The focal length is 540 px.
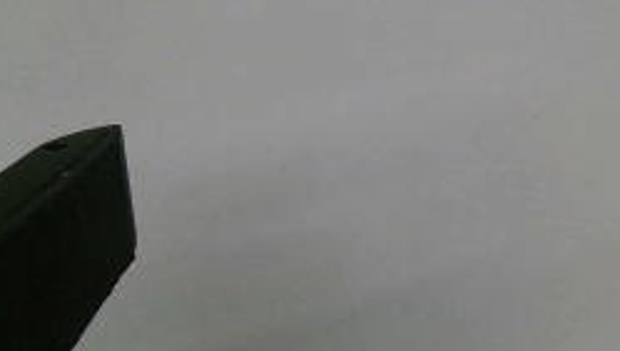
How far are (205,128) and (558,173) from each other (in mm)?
133

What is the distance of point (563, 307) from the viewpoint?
17.4cm

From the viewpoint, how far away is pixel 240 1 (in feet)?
0.742

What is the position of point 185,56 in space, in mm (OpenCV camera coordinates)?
(-47, -46, 211)

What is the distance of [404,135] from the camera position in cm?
20.1

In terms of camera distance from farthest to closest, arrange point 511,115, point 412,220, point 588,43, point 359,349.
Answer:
point 588,43
point 511,115
point 412,220
point 359,349

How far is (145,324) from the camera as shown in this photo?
16.4 cm

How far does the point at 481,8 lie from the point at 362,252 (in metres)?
0.131

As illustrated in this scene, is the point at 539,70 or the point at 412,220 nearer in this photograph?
the point at 412,220

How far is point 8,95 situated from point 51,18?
0.038 meters

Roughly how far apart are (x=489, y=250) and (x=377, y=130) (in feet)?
0.192

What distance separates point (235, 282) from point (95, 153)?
0.311 feet

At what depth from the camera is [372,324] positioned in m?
0.168

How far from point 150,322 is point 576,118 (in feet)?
0.572

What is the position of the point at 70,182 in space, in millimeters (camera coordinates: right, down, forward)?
(-33, 1, 78)

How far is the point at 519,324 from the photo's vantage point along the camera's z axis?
171 mm

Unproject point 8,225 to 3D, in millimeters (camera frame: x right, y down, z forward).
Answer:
(-36, 6, 68)

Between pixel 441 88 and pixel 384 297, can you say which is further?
pixel 441 88

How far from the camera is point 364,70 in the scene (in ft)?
0.701

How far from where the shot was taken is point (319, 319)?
6.60 inches

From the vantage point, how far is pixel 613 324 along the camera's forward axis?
6.80 inches

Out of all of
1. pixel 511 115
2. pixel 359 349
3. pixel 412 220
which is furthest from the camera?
pixel 511 115

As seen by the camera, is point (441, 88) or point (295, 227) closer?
point (295, 227)
